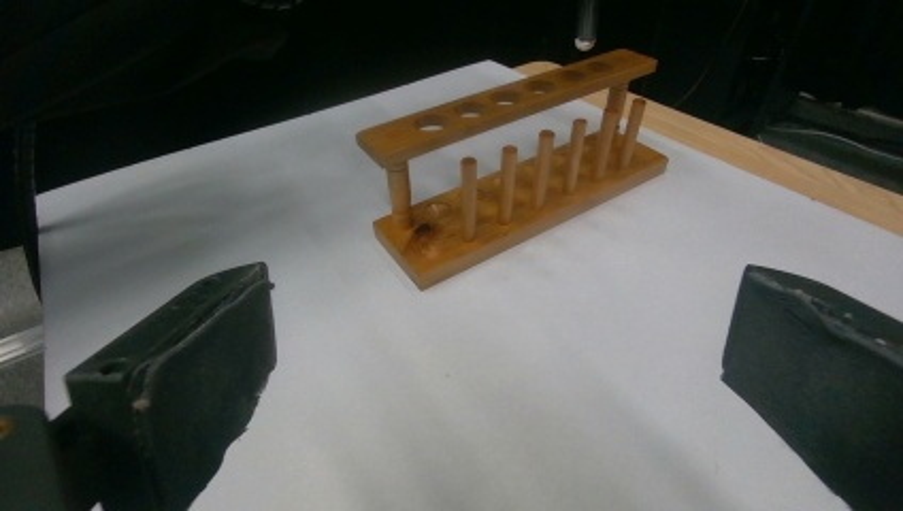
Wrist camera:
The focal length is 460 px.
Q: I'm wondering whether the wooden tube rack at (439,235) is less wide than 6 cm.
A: No
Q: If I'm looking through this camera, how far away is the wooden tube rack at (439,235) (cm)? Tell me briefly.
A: The range from the camera to the wooden tube rack at (439,235) is 31.7 cm.
